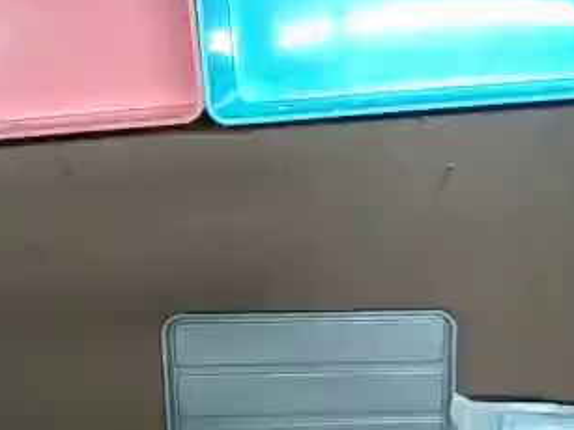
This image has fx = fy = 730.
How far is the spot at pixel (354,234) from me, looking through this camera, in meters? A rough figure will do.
0.57 m
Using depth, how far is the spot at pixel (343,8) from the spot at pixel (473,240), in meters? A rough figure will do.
0.21 m
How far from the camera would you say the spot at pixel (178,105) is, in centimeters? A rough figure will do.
55 cm
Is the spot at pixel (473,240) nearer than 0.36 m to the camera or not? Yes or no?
no
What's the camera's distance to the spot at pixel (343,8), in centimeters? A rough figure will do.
54 cm
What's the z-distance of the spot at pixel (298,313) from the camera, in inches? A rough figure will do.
23 in
